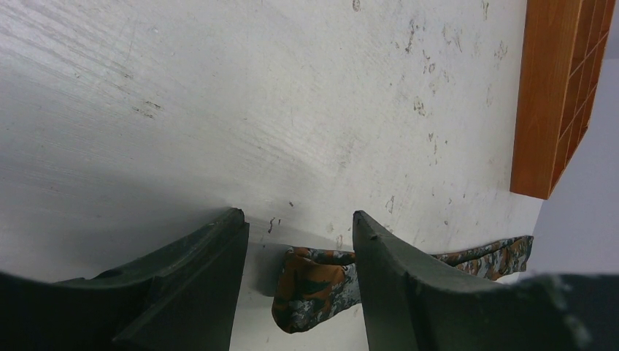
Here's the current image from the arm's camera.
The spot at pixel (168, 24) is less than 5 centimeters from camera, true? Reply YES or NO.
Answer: NO.
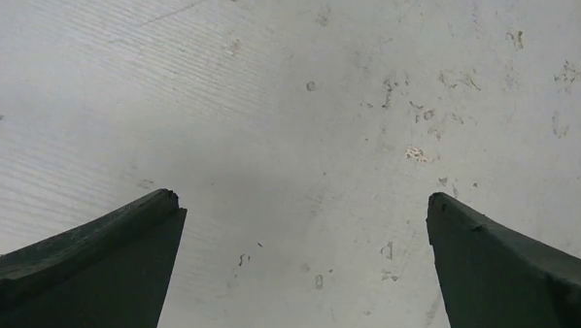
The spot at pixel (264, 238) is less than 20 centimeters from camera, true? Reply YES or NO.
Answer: NO.
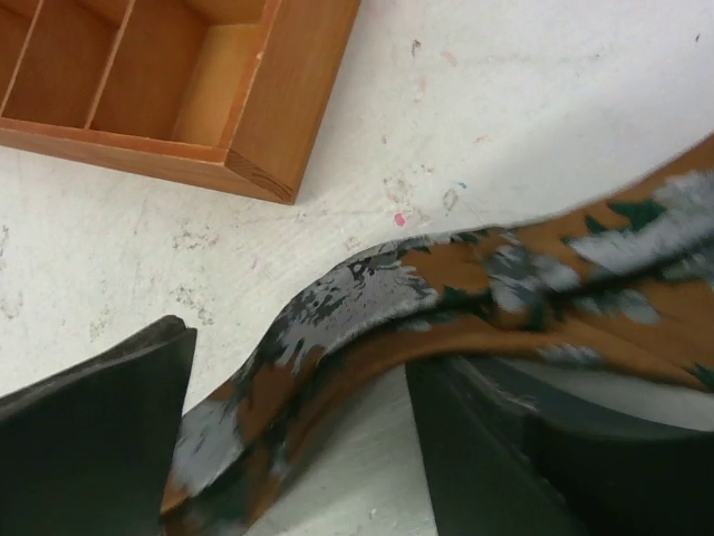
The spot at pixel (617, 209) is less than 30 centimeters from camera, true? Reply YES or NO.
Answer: YES.
